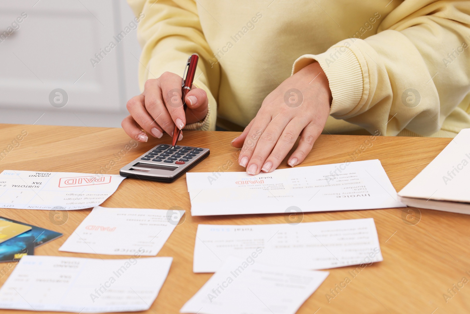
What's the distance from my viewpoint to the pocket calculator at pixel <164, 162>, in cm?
58.4 cm
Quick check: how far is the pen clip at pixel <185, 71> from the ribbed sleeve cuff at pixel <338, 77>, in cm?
20.9 cm
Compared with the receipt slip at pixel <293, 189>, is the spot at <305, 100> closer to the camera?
no
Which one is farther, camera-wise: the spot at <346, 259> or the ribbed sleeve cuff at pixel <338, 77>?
the ribbed sleeve cuff at pixel <338, 77>
